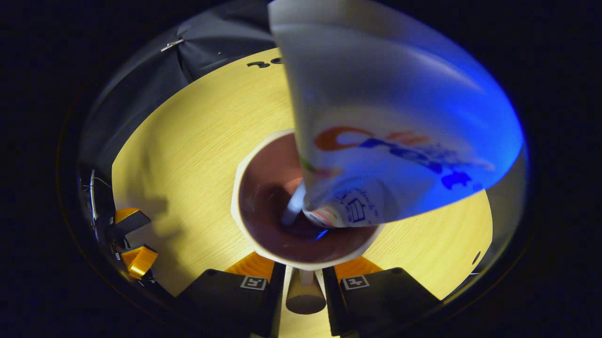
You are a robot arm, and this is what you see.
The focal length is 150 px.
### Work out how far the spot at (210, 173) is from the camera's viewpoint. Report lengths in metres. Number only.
0.187

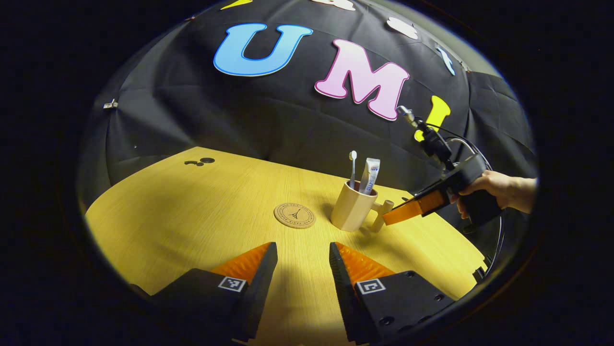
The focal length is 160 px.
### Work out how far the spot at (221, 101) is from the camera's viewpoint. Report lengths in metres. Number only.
0.426

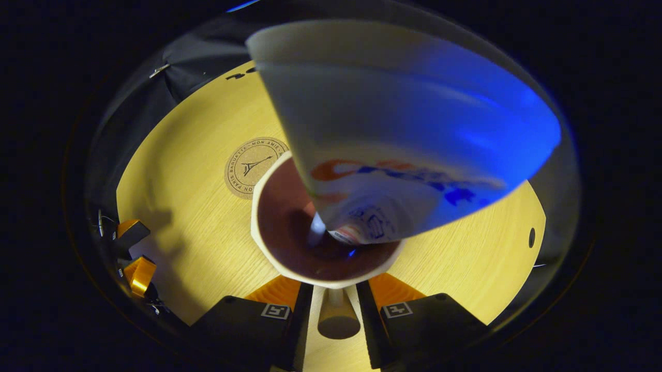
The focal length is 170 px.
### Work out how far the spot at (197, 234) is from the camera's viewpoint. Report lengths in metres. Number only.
0.157

